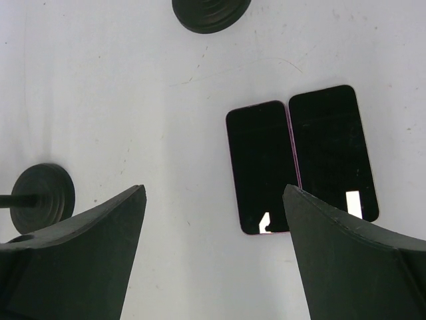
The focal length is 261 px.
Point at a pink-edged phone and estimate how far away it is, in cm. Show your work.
Pixel: (261, 166)
Edge pixels: (254, 104), (272, 232)
Size in the image = sqrt((272 - 254)^2 + (232 - 104)^2) = 129 px
Actual size: about 14.4 cm
Distance from the camera = focal length * actual size / size in the image = 261 * 14.4 / 129 = 29.1 cm
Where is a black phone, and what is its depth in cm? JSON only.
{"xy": [331, 150], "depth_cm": 27.1}
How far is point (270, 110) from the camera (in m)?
0.295
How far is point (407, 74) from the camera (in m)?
0.267
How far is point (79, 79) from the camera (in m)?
0.401
